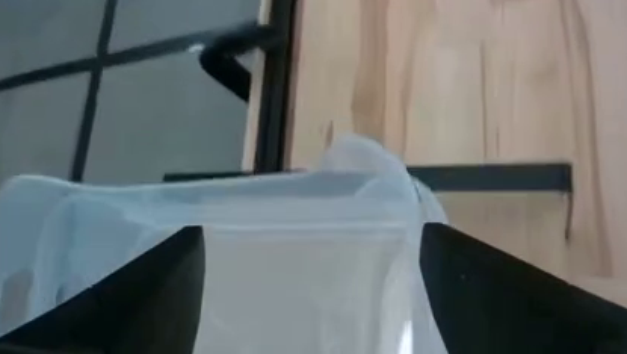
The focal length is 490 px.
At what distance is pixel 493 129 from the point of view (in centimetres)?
38.5

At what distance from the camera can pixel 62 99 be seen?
1956 mm

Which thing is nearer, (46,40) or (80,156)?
(80,156)

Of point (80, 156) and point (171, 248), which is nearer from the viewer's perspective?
point (171, 248)

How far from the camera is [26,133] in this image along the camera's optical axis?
200.0 cm

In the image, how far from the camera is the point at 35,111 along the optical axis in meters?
2.015

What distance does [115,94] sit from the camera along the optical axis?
181.0cm

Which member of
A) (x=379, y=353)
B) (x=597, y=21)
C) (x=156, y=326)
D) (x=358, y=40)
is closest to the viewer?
(x=156, y=326)

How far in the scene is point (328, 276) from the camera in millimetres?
234

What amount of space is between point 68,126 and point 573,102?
6.326 ft

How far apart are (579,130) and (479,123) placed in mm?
66

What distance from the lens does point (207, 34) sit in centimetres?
167.7

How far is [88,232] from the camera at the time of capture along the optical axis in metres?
0.254

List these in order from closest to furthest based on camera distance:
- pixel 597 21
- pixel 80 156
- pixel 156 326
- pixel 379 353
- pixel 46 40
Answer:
pixel 156 326, pixel 379 353, pixel 597 21, pixel 80 156, pixel 46 40

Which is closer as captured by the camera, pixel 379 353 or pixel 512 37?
pixel 379 353

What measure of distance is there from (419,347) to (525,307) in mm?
156

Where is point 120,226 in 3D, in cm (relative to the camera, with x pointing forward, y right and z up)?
(25.7, -10.5, -2.7)

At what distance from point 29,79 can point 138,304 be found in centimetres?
244.8

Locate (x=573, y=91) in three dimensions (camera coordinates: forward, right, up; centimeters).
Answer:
(36.8, 18.5, 6.2)

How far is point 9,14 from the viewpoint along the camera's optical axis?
2.334 m

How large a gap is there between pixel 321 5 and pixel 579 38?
22.9 centimetres

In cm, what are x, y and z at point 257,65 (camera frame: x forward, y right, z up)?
(48.0, -5.6, 11.0)

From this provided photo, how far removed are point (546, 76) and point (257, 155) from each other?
9.54 inches
